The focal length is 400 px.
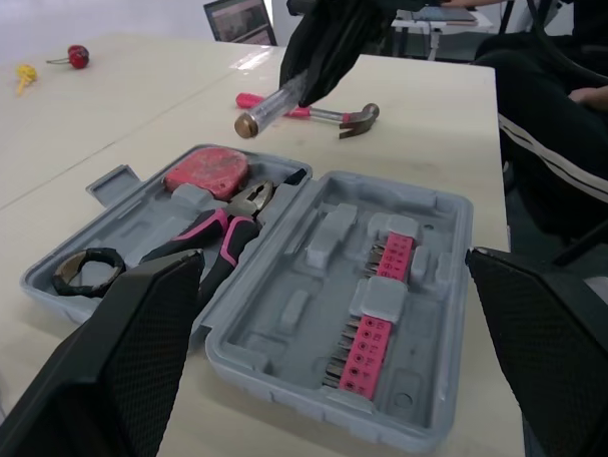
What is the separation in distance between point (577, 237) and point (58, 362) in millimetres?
1048

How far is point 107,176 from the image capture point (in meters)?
0.300

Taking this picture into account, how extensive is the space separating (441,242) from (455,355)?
0.100 meters

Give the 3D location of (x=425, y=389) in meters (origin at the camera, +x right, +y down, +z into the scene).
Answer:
(0.059, 0.079, 0.190)

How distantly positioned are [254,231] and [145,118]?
0.291 m

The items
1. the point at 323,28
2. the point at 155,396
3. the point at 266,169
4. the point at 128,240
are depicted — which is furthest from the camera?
the point at 266,169

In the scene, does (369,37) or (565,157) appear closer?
(369,37)

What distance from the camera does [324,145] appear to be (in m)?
0.415

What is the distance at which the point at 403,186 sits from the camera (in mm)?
314

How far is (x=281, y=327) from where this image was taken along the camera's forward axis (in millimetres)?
219

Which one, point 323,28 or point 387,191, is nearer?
point 323,28

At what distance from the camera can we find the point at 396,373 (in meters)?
0.197

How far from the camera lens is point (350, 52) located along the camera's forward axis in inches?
9.47

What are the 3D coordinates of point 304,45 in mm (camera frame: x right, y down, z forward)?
(0, -114, 243)

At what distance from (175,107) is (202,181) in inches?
9.13

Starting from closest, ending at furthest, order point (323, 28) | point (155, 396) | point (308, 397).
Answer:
point (155, 396), point (308, 397), point (323, 28)

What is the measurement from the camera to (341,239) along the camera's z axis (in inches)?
10.70

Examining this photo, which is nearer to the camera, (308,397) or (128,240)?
(308,397)

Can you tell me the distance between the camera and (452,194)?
11.96 inches

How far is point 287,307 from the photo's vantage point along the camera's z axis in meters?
0.229

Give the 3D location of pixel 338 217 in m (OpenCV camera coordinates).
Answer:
(0.025, -0.008, 0.289)

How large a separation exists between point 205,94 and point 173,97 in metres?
0.044

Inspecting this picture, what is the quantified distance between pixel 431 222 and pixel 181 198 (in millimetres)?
194
